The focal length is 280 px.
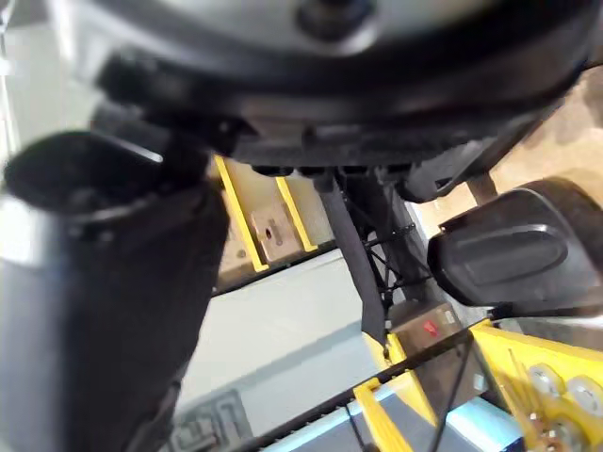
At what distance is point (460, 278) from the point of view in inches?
17.78

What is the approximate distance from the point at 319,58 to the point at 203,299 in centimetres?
5.7

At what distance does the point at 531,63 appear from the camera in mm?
47

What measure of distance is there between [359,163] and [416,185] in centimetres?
47.9

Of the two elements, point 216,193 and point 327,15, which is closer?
point 327,15

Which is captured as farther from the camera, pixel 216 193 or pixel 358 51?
pixel 216 193

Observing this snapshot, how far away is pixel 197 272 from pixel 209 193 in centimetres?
1.8

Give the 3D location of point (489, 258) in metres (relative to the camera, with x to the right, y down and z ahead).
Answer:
(0.237, 0.036, 0.376)

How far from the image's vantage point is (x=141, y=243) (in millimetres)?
50

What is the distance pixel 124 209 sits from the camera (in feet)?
0.152

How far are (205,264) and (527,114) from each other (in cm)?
7.2

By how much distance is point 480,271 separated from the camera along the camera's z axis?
0.404 meters

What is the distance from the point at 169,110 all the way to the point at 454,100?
5.1 centimetres

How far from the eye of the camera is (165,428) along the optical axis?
2.93 inches

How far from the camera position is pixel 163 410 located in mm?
71

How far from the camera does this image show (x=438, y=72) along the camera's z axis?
0.047 meters

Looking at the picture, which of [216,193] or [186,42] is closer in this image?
[186,42]

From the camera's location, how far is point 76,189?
0.149 feet

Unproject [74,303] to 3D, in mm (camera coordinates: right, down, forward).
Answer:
(-37, 11, 45)

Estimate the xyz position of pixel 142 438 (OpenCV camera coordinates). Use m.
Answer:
(-0.039, 0.049, 0.068)

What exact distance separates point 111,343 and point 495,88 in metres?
0.080
